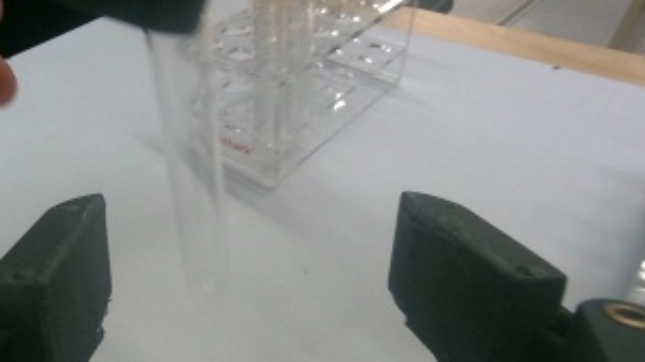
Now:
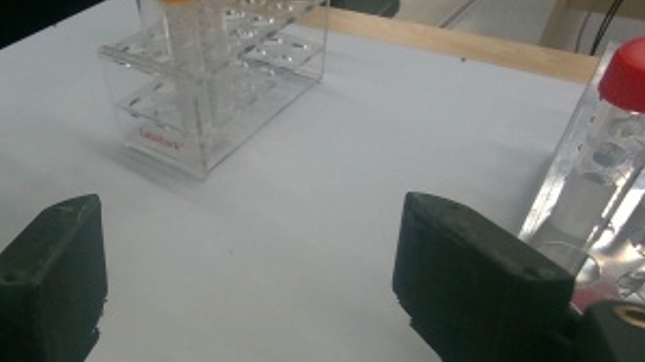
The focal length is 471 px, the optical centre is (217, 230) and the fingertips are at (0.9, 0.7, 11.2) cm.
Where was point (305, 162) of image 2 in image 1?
[384, 175]
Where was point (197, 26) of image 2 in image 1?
[284, 23]
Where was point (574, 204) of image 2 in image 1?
out of view
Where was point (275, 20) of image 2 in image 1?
[360, 18]
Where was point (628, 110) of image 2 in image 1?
out of view
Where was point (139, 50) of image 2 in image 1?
[214, 46]
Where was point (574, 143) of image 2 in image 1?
out of view
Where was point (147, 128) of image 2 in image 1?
[218, 130]
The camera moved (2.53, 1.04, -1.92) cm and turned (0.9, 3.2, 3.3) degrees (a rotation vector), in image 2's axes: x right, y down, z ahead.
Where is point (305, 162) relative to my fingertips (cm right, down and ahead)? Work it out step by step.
Same point in image 1: (384, 175)
Lens distortion: small
Corrected for the turn = (384, 175) rotated by (-0.9, -3.2, -3.3) degrees = (352, 175)
Parallax in x = 352 - 305 = 47 px
Pixels from centre = 352 - 217 = 135 px
Depth = (focal length * move right - pixels from centre * move ahead) / parallax = (471 * 2.53 - 135 * (-1.92)) / 47 = (1191.63 - (-259.2)) / 47 = 1450.83 / 47 = 30.9 cm
Right of the camera = (x - centre x) * depth / focal length = (305 - 217) * 30.9 / 471 = 5.8 cm
Down from the camera = (y - centre y) * depth / focal length = (162 - 230) * 30.9 / 471 = -4.5 cm
Offset = (right, down, depth) - fingertips = (5.8, -4.5, 30.9) - (0.9, 0.7, 11.2) = (4.9, -5.2, 19.7) cm
Would closing now pinch that exact spot? no
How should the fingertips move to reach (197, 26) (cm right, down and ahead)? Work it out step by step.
Same point in image 1: (284, 23)
Lens distortion: small
Corrected for the turn = (284, 23) rotated by (-0.9, -3.2, -3.3) degrees = (245, 30)
Parallax in x = 245 - 197 = 48 px
Pixels from centre = 245 - 217 = 28 px
Depth = (focal length * move right - pixels from centre * move ahead) / parallax = (471 * 2.53 - 28 * (-1.92)) / 48 = (1191.63 - (-53.76)) / 48 = 1245.39 / 48 = 25.9 cm
Right of the camera = (x - centre x) * depth / focal length = (197 - 217) * 25.9 / 471 = -1.1 cm
Down from the camera = (y - centre y) * depth / focal length = (26 - 230) * 25.9 / 471 = -11.2 cm
Offset = (right, down, depth) - fingertips = (-1.1, -11.2, 25.9) - (0.9, 0.7, 11.2) = (-2.0, -11.9, 14.7) cm
Would closing now pinch that exact spot? no
